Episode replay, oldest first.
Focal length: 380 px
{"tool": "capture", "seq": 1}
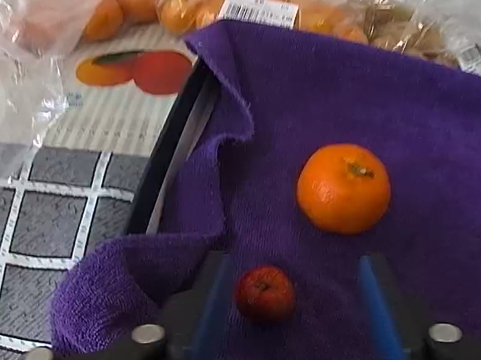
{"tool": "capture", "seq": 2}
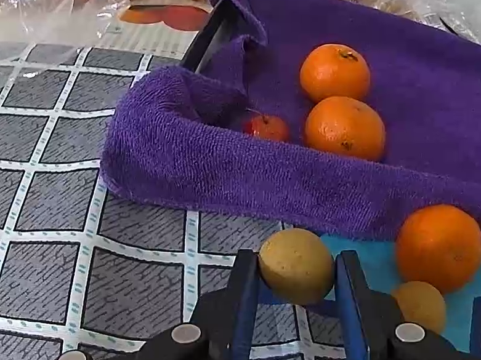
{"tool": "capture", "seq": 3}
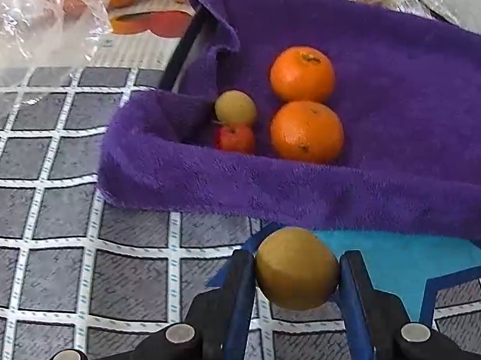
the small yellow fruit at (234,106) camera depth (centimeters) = 21.8
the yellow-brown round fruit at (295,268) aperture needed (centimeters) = 2.7
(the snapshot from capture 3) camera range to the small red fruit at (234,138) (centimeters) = 20.2
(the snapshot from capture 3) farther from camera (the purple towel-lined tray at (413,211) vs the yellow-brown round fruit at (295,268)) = purple towel-lined tray
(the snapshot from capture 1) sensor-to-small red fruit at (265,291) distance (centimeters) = 13.5
